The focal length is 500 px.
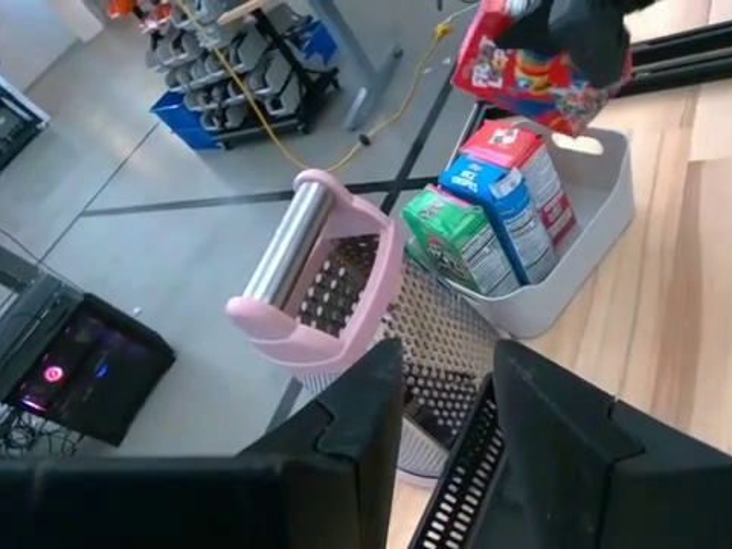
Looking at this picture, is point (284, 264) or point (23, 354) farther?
point (23, 354)

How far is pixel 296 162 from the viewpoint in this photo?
2853 mm

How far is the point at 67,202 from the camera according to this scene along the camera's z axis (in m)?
4.772

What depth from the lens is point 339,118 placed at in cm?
291.3

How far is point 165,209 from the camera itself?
11.409ft

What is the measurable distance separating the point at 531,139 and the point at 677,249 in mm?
161

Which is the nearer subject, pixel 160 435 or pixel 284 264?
pixel 284 264

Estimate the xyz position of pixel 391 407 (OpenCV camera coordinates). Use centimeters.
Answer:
(0.4, 2.2, 8.3)

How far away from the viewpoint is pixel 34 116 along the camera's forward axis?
221.83 inches

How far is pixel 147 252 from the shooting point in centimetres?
322.8

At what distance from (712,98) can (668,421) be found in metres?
0.353

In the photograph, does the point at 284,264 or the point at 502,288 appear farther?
the point at 502,288

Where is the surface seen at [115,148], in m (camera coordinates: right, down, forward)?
(-2.429, -1.223, 4.999)

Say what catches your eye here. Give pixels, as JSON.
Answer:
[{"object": "grey tray", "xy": [583, 229]}]

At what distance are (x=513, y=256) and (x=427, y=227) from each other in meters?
0.080

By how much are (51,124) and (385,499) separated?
273.94 inches

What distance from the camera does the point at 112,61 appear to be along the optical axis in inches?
227.41

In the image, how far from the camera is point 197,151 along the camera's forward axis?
12.535 ft
